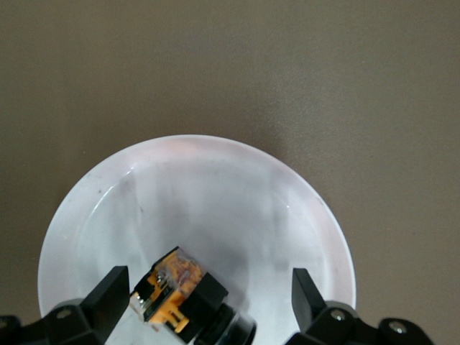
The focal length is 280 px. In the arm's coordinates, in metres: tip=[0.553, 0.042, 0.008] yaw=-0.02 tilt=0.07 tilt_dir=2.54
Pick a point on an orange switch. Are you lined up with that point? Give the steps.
Orange switch: pixel (179, 292)
Going straight down, the gripper lands at: (213, 274)
Error right in the picture ≈ -0.015 m
Error up in the picture ≈ 0.001 m
Picture right, in the arm's axes = (cos(yaw), sin(yaw)) = (cos(-0.02), sin(-0.02)) = (1.000, -0.020)
Picture up, in the arm's axes = (-sin(yaw), cos(yaw)) = (0.020, 1.000)
Move = error right × picture right + error up × picture up = -0.015 × (1.000, -0.020) + 0.001 × (0.020, 1.000) = (-0.015, 0.001) m
New position = tip + move = (0.553, 0.042) + (-0.015, 0.001) = (0.538, 0.043) m
Length of the move = √((-0.015)² + 0.001²) = 0.015 m
Lined up (within 0.02 m)? 0.015 < 0.02, so yes
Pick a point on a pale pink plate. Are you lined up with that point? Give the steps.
Pale pink plate: pixel (215, 187)
Going straight down, the gripper lands at: (213, 274)
Error right in the picture ≈ 0.001 m
Error up in the picture ≈ 0.051 m
Picture right, in the arm's axes = (cos(yaw), sin(yaw)) = (cos(-0.02), sin(-0.02)) = (1.000, -0.020)
Picture up, in the arm's axes = (-sin(yaw), cos(yaw)) = (0.020, 1.000)
Move = error right × picture right + error up × picture up = 0.001 × (1.000, -0.020) + 0.051 × (0.020, 1.000) = (0.002, 0.051) m
New position = tip + move = (0.553, 0.042) + (0.002, 0.051) = (0.555, 0.093) m
Length of the move = √(0.002² + 0.051²) = 0.051 m
Lined up (within 0.02 m)? 0.051 ≥ 0.02, so no
